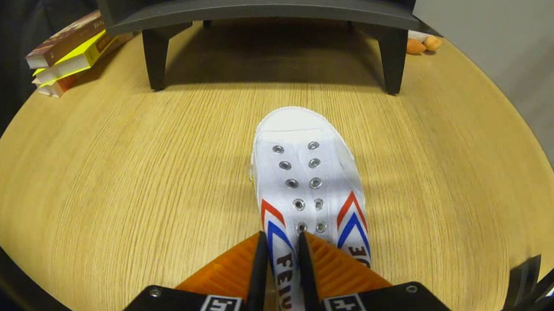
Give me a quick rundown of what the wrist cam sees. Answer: A white canvas shoe with metal eyelets and red and blue chevrons sits on a light wood-grain table, with the orange gripper fingers right at its near end. Behind it is a dark rack-like stand on legs. A few boxes or books are stacked at the far left, and some small orange items sit at the far right.
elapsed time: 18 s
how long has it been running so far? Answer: 18 s
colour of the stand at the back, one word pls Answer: black
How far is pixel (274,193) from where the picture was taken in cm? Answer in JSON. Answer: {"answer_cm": 15.9}
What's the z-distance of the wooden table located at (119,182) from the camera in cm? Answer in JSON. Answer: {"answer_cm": 21.2}
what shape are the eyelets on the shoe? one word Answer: round
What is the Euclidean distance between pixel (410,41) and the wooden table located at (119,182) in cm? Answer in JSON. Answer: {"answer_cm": 51.5}
